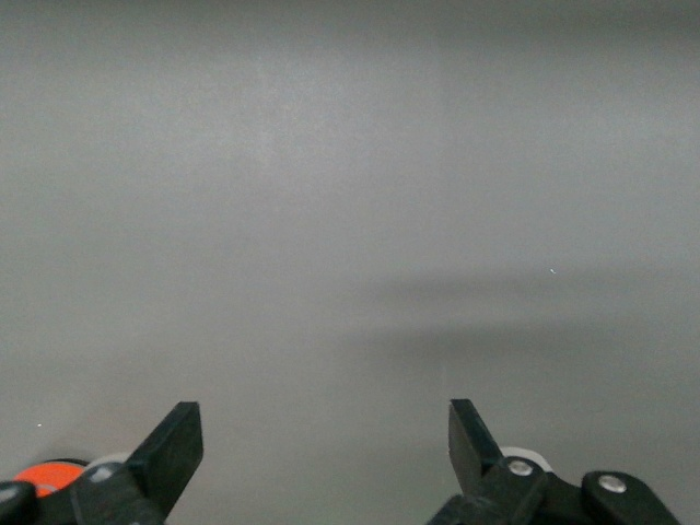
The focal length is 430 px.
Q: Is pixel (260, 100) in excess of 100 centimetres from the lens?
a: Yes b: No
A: b
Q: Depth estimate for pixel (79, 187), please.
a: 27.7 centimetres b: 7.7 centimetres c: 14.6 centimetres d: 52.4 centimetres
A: d
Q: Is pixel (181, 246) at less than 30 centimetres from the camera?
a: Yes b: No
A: b
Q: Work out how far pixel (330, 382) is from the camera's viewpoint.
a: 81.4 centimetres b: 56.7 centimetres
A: b
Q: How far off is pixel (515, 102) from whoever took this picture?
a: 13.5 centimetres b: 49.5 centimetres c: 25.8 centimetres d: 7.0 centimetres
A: b
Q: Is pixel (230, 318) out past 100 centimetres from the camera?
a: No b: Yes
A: a
